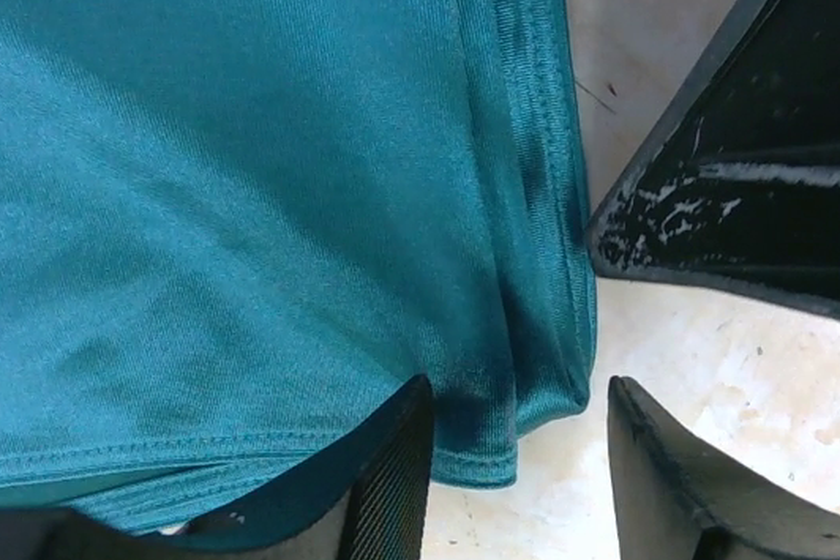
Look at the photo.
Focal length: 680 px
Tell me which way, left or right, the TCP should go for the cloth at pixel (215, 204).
left
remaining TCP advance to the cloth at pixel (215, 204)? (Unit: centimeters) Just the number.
2.5
